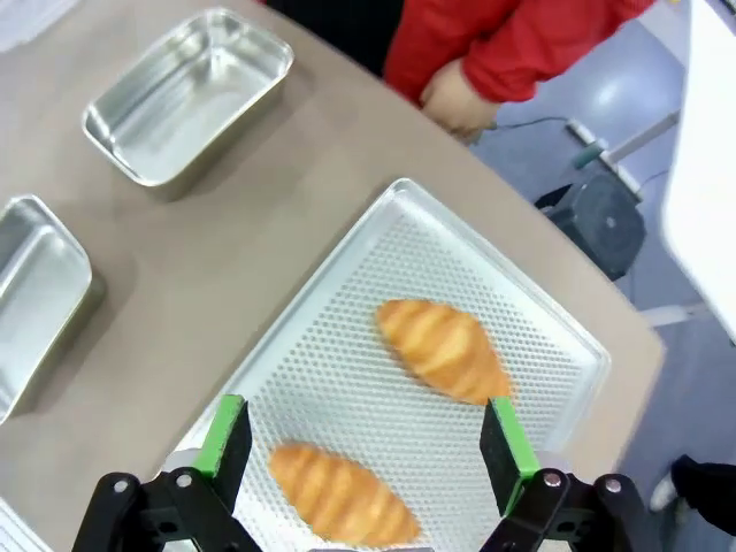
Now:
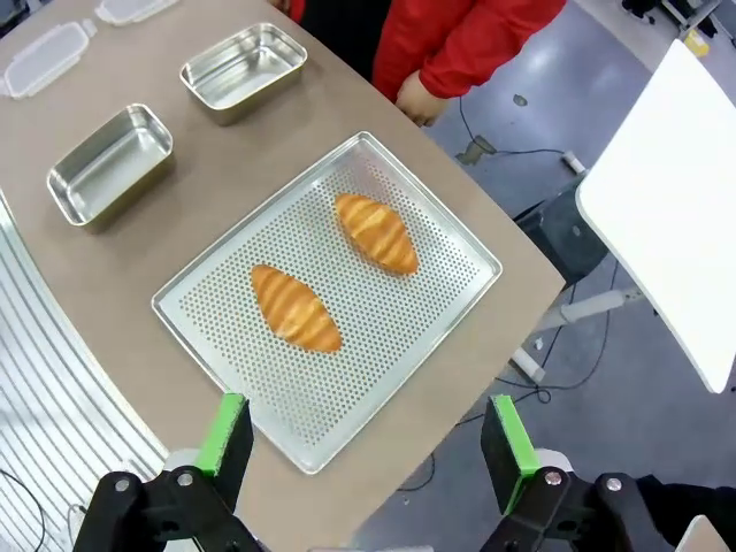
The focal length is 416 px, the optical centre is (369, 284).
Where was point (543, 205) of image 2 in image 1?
[572, 195]
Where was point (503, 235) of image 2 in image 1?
[603, 305]
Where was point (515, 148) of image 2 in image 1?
[517, 121]
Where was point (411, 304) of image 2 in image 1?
hidden
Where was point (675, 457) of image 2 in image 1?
[706, 429]
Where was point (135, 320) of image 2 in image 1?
hidden
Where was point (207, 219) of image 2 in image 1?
[177, 373]
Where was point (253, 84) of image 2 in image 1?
[209, 116]
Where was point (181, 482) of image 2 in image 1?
on the gripper
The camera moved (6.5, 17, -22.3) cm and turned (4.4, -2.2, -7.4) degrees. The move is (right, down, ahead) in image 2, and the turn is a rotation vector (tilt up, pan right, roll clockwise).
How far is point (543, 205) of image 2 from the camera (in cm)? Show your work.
Match in image 1: (572, 195)
Lens distortion: too large to triangulate
Estimated depth ≈ 128.1 cm
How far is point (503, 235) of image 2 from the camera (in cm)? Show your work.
Match in image 1: (603, 305)
Lens distortion: too large to triangulate
Estimated depth ≈ 63.3 cm
